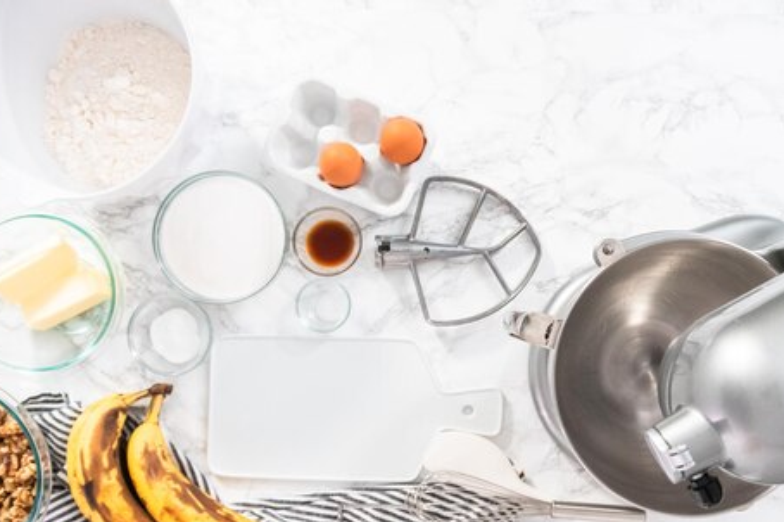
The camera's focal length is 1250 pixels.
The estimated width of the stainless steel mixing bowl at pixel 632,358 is 8.9 inches.
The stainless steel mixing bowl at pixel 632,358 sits 43.9 inches from the camera.
